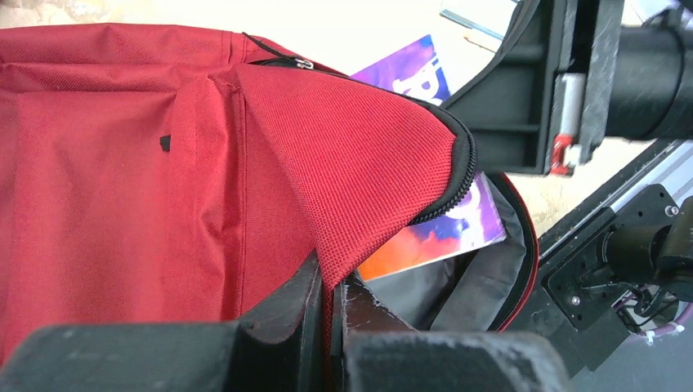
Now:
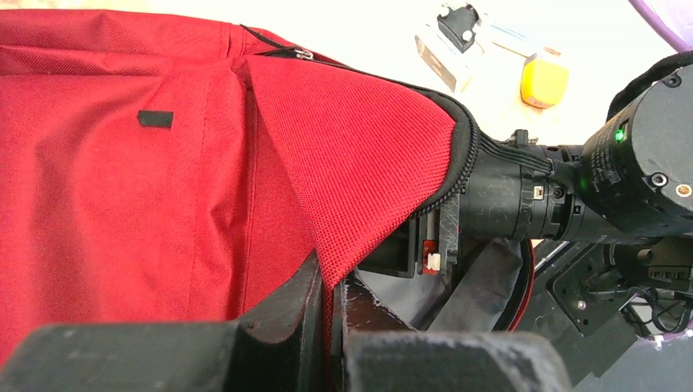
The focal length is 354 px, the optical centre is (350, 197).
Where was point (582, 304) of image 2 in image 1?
[576, 299]
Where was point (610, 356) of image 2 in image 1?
[604, 351]
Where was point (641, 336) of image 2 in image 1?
[634, 332]
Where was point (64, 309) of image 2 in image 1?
[79, 299]
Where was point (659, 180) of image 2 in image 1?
moved
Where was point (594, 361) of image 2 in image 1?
[588, 355]
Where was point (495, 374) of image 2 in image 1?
on the gripper
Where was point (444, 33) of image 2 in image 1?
moved
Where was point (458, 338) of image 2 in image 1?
on the gripper
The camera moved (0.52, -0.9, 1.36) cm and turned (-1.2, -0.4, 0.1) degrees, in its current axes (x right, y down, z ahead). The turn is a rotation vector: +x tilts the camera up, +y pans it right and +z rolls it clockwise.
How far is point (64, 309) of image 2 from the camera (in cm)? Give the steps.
In image 1: (79, 299)
Lens distortion: small
Corrected for the turn = (79, 299) rotated by (1.2, 0.4, -0.1) degrees = (85, 291)
Disparity in x = 85 - 64 = 21 px
Pixels from centre = 85 - 350 = -265 px
Depth = (focal length × move right - pixels from centre × move ahead) / disparity = (354 × 0.52 - (-265) × 1.36) / 21 = (184.08 - (-360.4)) / 21 = 544.48 / 21 = 25.9 cm
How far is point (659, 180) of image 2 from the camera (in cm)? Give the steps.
In image 1: it moved, so can't triangulate
Depth by eye ≈ 12.3 cm
